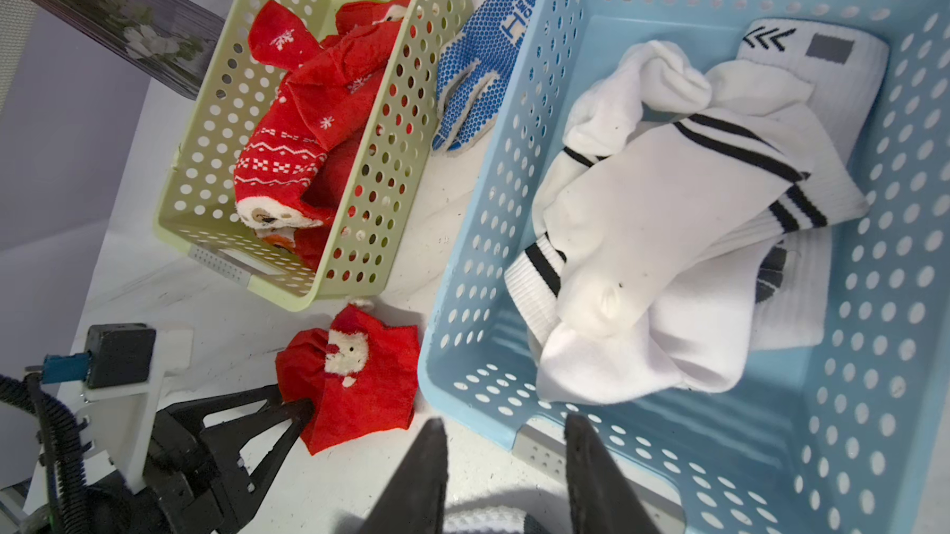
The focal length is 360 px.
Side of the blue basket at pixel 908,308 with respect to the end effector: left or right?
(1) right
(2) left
1
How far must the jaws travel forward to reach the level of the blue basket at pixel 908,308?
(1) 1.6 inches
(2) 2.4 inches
2
